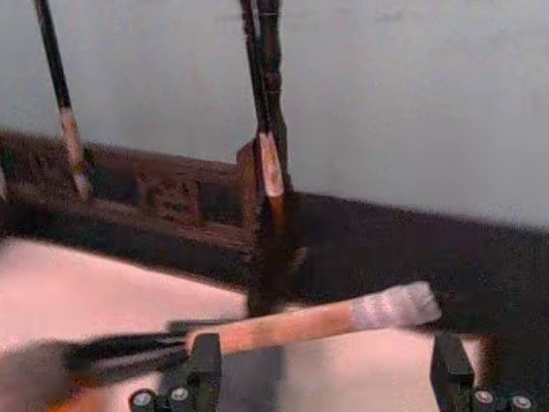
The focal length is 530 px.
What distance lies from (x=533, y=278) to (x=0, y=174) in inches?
15.78

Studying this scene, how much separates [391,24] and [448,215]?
171 mm

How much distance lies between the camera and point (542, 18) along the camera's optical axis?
358 millimetres

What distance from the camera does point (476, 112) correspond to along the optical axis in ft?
1.35

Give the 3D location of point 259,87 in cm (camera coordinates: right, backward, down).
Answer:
(-0.7, -27.5, -6.2)

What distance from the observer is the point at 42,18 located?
0.31 m

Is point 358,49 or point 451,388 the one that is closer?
point 451,388

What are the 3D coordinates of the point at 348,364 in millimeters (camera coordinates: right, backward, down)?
(45, -323, 95)

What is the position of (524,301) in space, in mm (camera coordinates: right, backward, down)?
(172, -360, 66)

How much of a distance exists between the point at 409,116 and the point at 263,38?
0.666ft

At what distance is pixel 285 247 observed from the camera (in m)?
0.34

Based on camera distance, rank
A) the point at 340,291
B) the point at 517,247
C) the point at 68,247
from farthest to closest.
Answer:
the point at 68,247, the point at 517,247, the point at 340,291

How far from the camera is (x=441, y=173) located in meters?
0.45

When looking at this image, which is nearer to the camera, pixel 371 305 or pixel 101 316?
pixel 371 305

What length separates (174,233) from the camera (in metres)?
0.37

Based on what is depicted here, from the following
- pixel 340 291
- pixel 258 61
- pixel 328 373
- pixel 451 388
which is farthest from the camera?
pixel 340 291

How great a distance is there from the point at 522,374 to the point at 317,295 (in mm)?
141

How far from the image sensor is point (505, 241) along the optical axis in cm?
42.0

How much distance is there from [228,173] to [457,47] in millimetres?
206

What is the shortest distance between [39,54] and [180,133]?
0.17 m

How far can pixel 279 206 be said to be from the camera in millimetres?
307

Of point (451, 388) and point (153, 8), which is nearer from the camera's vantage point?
point (451, 388)

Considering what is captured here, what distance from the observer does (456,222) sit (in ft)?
1.47
